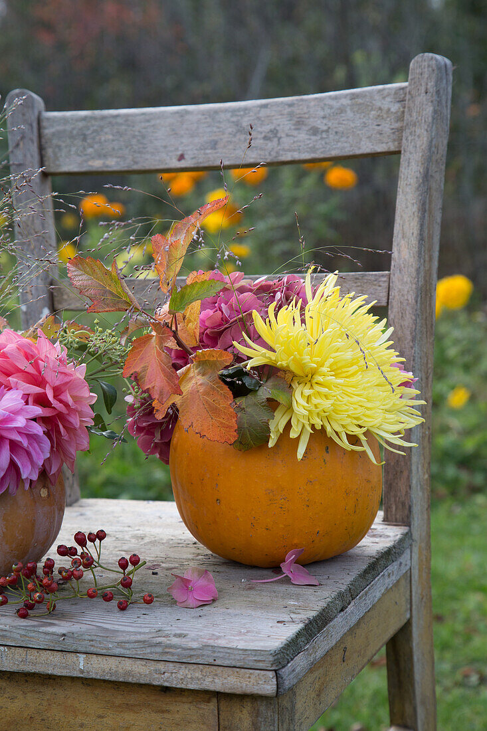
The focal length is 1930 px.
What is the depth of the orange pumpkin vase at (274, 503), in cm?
139.1
